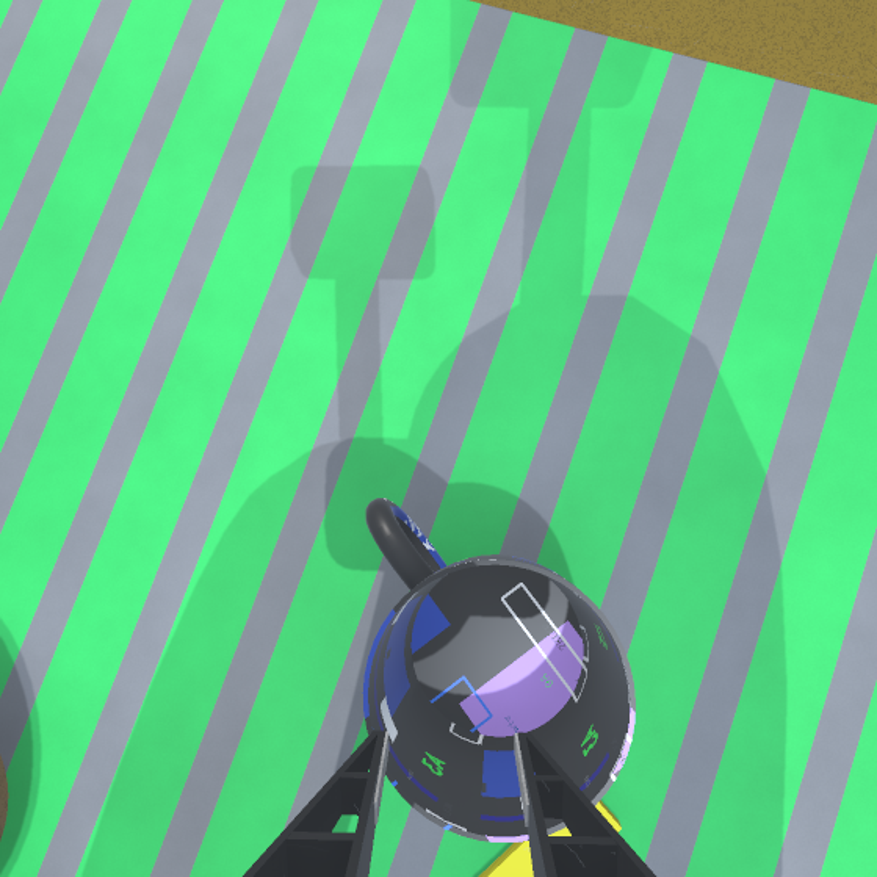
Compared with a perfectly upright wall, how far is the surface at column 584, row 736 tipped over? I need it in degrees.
3
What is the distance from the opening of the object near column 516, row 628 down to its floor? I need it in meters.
0.073
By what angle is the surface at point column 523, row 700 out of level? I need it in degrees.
0
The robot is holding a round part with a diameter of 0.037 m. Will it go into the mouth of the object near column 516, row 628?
Yes
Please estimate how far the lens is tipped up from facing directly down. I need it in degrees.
9
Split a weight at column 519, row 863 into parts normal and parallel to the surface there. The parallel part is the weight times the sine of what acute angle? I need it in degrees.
0
